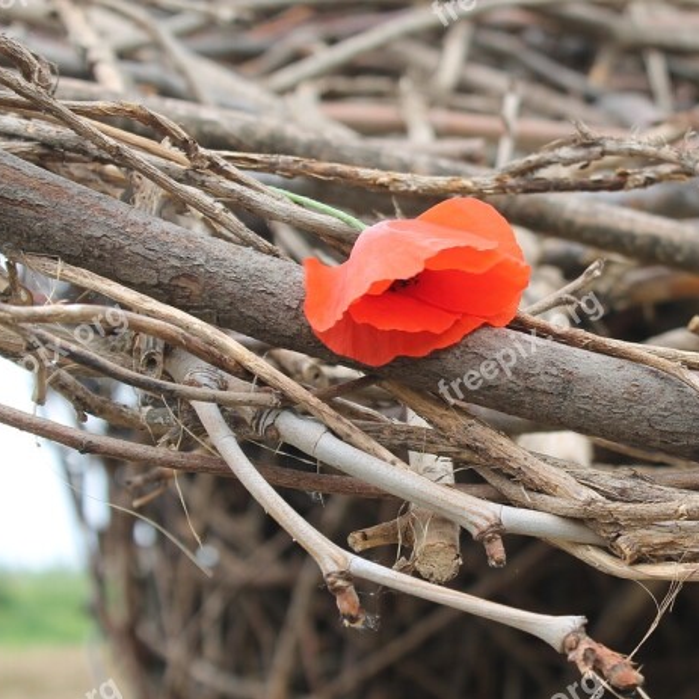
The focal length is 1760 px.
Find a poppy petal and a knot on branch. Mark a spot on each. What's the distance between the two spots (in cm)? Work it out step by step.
Poppy petal: pixel (378, 264), depth ≈ 45.2 cm
Knot on branch: pixel (601, 662), depth ≈ 43.7 cm
Gap in the image plane ≈ 11.5 cm
Depth gap = 45.2 - 43.7 = 1.5 cm
Distance = √(gap in the image plane² + depth gap²) = √(11.5² + 1.5²) = 11.6 cm
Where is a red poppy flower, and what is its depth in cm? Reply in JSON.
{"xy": [418, 283], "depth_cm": 47.4}
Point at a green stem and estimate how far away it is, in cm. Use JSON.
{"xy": [322, 209], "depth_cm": 52.3}
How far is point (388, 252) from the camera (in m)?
0.45
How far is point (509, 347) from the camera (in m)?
0.48
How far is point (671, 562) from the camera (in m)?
0.48
